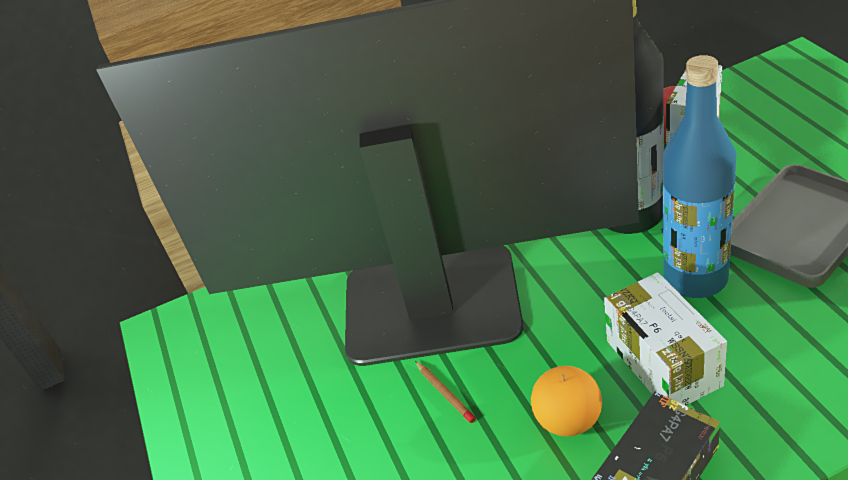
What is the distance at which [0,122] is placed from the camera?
3512 millimetres

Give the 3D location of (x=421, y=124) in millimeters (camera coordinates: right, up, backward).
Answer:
(-3, 122, -938)

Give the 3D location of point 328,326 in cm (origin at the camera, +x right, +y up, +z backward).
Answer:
(-12.2, -11.0, -113.4)

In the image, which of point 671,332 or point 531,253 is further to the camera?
point 531,253

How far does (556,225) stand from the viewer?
3.421 feet

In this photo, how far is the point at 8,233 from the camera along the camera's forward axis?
295.0 cm

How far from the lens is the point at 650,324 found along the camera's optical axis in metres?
0.943

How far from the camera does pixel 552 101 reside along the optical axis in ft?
3.039

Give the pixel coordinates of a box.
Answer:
(665, 340)

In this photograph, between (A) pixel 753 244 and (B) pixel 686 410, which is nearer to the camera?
(B) pixel 686 410

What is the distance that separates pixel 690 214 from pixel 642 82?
0.159 metres

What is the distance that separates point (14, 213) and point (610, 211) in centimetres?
256.7

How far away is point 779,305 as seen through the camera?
1.026m

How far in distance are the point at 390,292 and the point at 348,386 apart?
0.146 m

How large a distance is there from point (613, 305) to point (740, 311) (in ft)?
0.559

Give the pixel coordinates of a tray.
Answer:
(795,226)

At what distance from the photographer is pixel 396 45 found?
87.4 cm

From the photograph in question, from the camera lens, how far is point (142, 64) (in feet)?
2.870

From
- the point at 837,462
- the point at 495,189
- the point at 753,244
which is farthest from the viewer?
the point at 753,244
